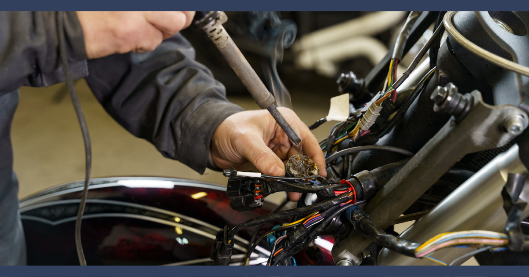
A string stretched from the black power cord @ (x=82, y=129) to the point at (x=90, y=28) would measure 5.2 in.
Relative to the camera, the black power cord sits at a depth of 24.5 in.
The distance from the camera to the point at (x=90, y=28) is 24.3 in.
